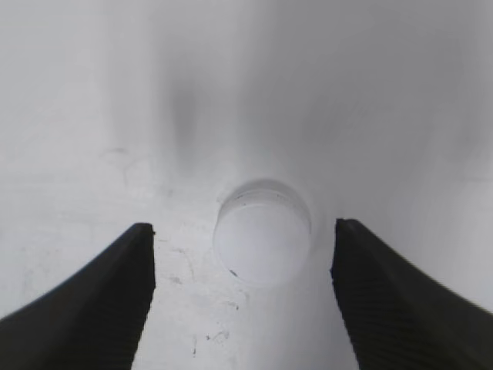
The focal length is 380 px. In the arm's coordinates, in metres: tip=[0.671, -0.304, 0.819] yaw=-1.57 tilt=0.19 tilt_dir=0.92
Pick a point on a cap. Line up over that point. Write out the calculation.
Cap: pixel (262, 230)
Spot straight below the gripper: (255, 208)
Gap right in the picture ≈ 0.003 m
Gap up in the picture ≈ -0.009 m
Picture right, in the arm's axes = (cos(yaw), sin(yaw)) = (cos(-1.57), sin(-1.57)) = (0.001, -1.000)
Picture up, in the arm's axes = (-sin(yaw), cos(yaw)) = (1.000, 0.001)
Move = gap right × picture right + gap up × picture up = 0.003 × (0.001, -1.000) + (-0.009) × (1.000, 0.001) = (-0.009, -0.003) m
New position = tip + move = (0.671, -0.304) + (-0.009, -0.003) = (0.662, -0.307) m
Length of the move = √((-0.009)² + (-0.003)²) = 0.009 m
Lined up before the move (within 0.02 m)? 0.009 < 0.02, so yes
